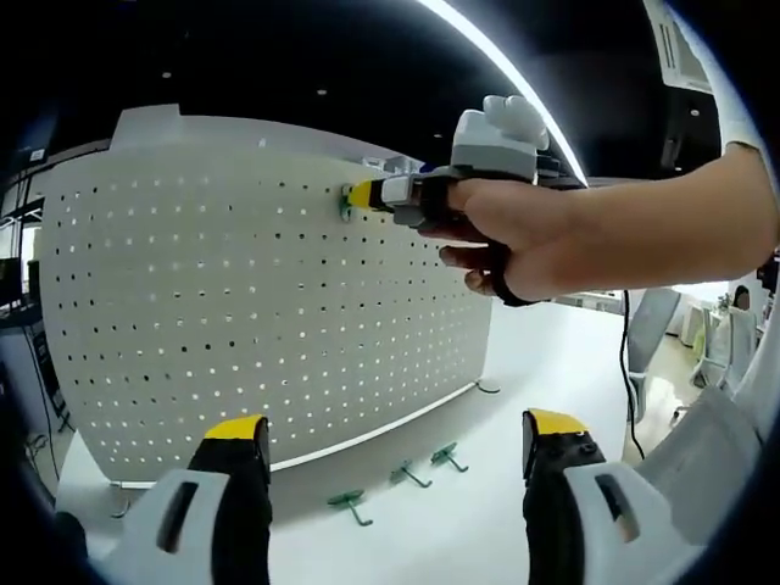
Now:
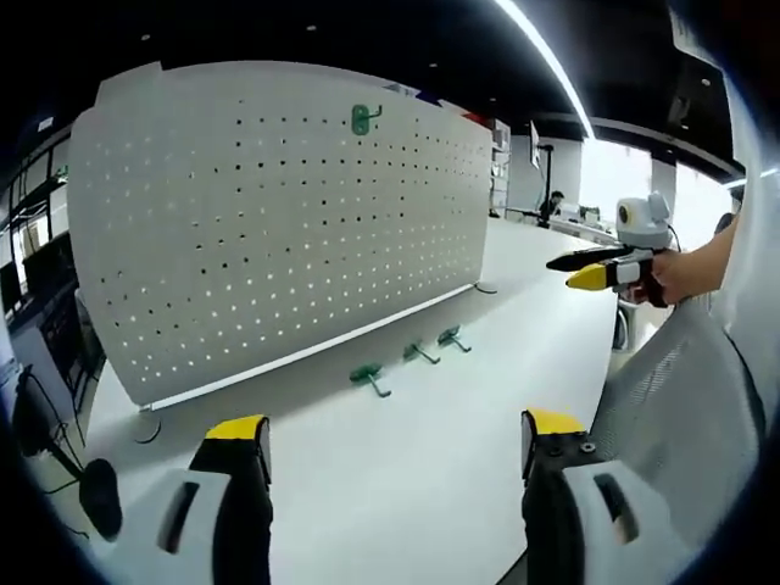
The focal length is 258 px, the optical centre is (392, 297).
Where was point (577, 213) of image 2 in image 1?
hidden
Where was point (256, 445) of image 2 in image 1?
on the gripper
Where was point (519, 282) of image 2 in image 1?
[523, 376]
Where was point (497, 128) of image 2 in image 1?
hidden
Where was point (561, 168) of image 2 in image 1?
hidden
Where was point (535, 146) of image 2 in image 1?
hidden
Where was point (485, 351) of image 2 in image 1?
[484, 469]
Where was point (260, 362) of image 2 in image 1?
hidden
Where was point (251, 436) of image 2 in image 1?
on the gripper
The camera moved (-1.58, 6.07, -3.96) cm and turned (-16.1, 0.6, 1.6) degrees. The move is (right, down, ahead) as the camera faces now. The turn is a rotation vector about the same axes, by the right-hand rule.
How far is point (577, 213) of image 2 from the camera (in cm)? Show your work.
In image 1: hidden, so can't triangulate
Depth by eye ≈ 295.4 cm
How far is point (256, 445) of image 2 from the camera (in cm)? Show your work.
In image 1: it moves with the camera, so can't triangulate
Depth by eye ≈ 7.4 cm
